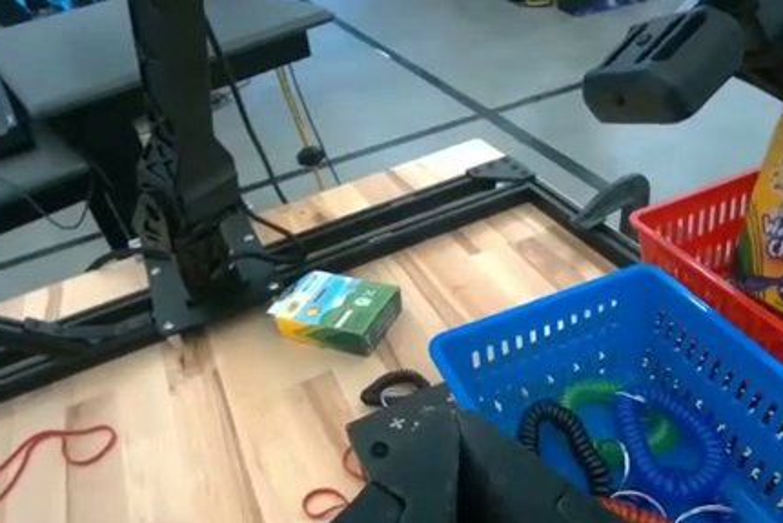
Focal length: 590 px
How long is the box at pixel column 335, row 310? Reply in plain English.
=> Around 11.3 cm, longest side.
